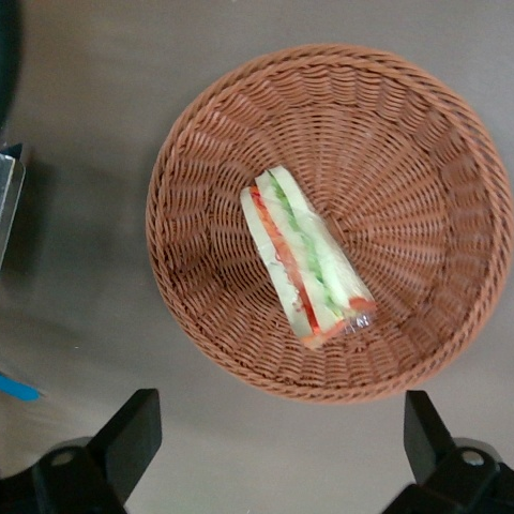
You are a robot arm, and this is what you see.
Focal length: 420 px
Let's figure out how wide the sandwich is. Tell me briefly.
The sandwich has a width of 5.5 centimetres.
the depth at the basket? Tell me briefly.
Seen from the camera, the basket lies at a depth of 34.3 centimetres.
